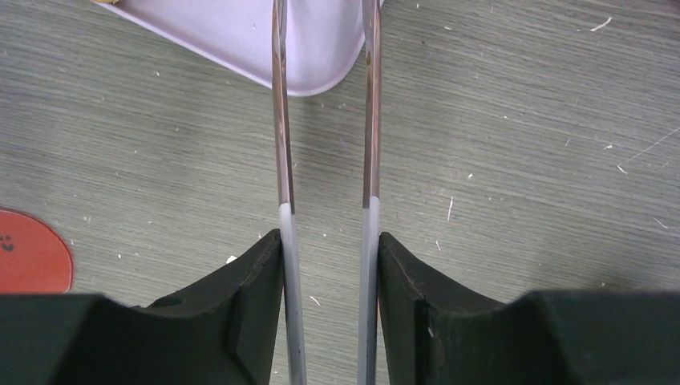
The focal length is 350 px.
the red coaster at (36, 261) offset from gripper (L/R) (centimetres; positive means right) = -21.5
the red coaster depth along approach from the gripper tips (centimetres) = 4.3
